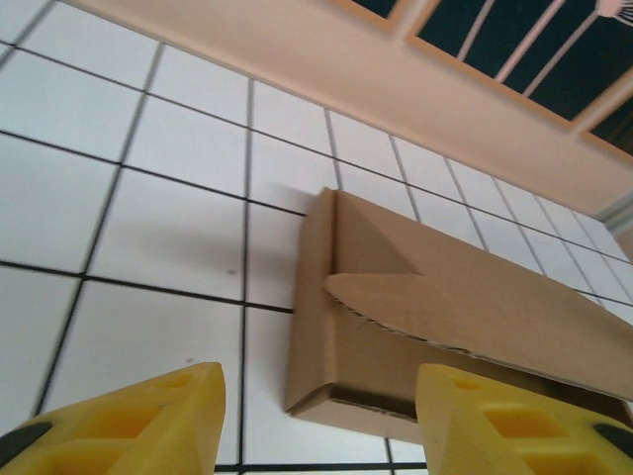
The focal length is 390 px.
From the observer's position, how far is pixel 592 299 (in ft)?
1.71

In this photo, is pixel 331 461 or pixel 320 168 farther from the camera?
pixel 320 168

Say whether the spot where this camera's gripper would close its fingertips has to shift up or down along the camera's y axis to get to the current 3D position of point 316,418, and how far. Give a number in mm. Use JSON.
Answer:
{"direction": "down", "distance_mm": 72}

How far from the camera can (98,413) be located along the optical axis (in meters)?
0.07

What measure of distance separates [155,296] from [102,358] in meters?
0.05

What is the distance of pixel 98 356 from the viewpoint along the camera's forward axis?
0.21 m

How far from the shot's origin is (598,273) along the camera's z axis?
58.3 cm

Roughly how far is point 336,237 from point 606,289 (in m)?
0.50

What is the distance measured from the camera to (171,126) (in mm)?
344

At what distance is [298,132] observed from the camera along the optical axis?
43.1 centimetres

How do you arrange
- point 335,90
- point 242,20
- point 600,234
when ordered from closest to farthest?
1. point 242,20
2. point 335,90
3. point 600,234

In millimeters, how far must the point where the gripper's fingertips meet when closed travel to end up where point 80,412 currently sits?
50

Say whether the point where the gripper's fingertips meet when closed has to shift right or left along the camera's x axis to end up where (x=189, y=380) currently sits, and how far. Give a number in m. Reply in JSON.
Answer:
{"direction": "left", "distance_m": 0.027}

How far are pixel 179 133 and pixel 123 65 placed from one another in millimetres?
93

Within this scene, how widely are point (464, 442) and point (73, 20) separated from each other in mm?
465

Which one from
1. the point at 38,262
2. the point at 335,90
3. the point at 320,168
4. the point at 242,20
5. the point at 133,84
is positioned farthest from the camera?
the point at 335,90

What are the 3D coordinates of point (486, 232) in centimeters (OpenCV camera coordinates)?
(21.8, -1.0, 49.5)

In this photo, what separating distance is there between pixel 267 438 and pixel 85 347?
112mm

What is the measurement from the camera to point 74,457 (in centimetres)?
5.9

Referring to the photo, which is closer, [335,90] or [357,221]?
[357,221]

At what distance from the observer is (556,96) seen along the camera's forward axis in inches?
22.02

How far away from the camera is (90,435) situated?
0.207 ft

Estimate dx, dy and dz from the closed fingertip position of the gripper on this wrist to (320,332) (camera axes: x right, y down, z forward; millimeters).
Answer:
(2, 19, 131)

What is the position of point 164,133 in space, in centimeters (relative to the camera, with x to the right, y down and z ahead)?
(-12.9, -9.1, 33.4)

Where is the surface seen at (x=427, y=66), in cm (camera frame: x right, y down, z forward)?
(14.7, -22.5, 50.7)

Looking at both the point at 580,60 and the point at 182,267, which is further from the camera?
the point at 580,60

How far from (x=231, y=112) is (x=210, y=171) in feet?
0.32
